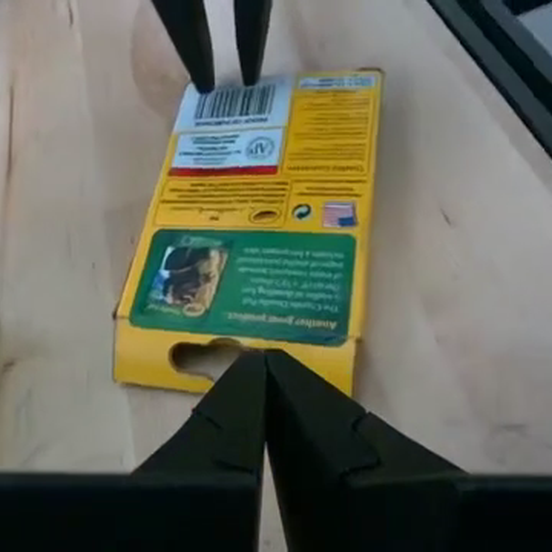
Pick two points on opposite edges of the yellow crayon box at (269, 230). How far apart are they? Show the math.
Real size ≈ 7.3 cm
Opposite edges: (144, 222), (369, 237)
Size in the image = √((369 - 144)² + (237 - 222)²) = 225 px
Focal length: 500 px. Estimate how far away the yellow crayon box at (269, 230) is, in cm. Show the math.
Depth = focal length × real size / size in the image = 500 × 7.3 / 225 = 16.2 cm
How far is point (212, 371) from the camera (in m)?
0.14
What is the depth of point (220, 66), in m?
0.20
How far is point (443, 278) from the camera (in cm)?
13.9
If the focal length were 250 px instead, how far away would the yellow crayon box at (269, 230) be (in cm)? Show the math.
Depth = focal length × real size / size in the image = 250 × 7.3 / 225 = 8.1 cm
